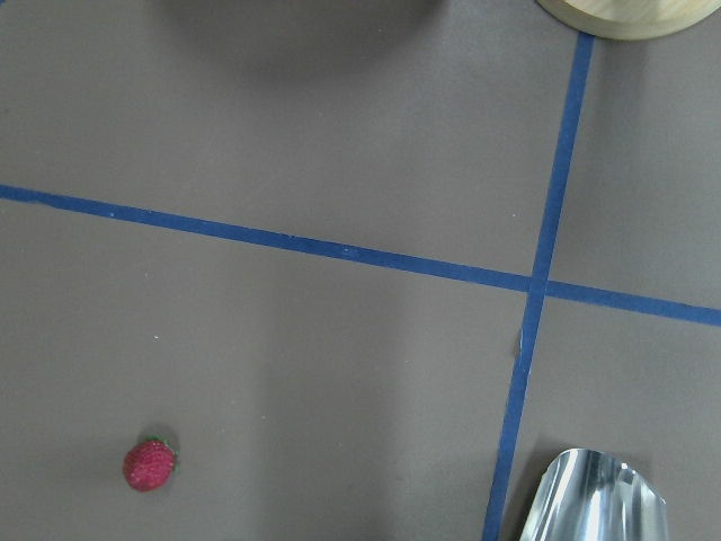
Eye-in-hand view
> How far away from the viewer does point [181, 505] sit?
35.3cm.
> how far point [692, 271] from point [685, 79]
11.5cm.
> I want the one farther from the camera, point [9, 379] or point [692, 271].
Point [9, 379].
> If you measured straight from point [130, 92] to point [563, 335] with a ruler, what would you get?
32.6cm.
